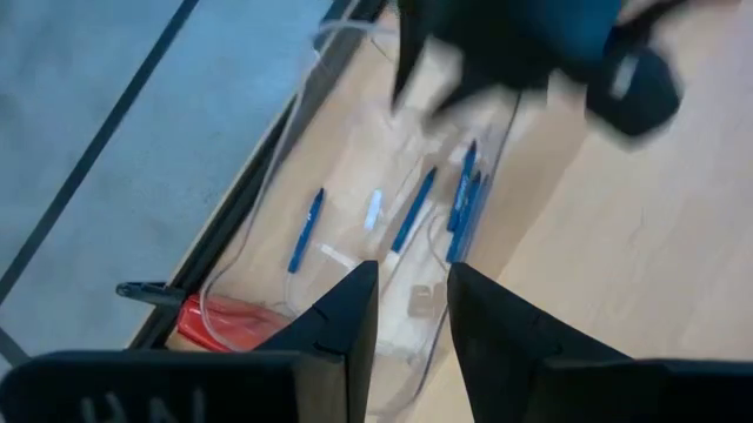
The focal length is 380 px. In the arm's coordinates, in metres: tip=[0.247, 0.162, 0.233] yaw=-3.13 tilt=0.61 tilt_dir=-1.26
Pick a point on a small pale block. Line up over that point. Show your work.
Small pale block: pixel (419, 299)
Spot straight below the gripper: (446, 296)
Error right in the image ≈ -0.024 m
Error up in the image ≈ -0.002 m
Image right, in the arm's axes = (cos(yaw), sin(yaw)) = (cos(-3.13), sin(-3.13)) = (-1.000, -0.012)
Image up, in the arm's axes = (-sin(yaw), cos(yaw)) = (0.012, -1.000)
Move = error right × image right + error up × image up = -0.024 × (-1.000, -0.012) + (-0.002) × (0.012, -1.000) = (0.024, 0.002) m
Goal = tip + move = (0.247, 0.162) + (0.024, 0.002) = (0.271, 0.164) m
Length of the move = √(0.024² + 0.002²) = 0.024 m
Lined up to begin with (within 0.02 m)? 0.024 ≥ 0.02, so no
